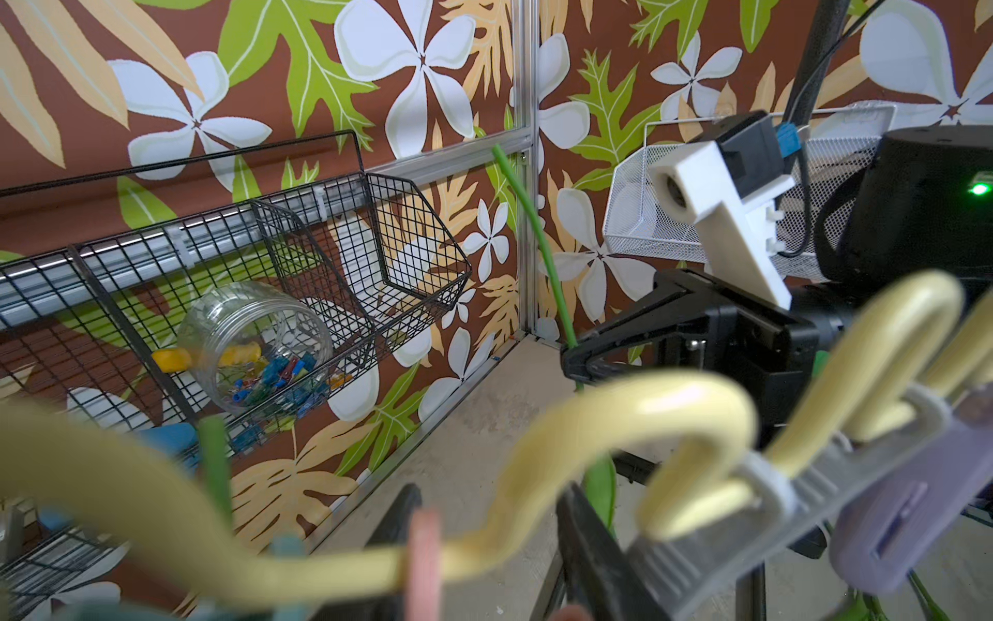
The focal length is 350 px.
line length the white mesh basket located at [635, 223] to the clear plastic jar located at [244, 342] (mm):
552
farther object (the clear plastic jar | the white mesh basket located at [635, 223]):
white mesh basket
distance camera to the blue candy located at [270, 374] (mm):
277
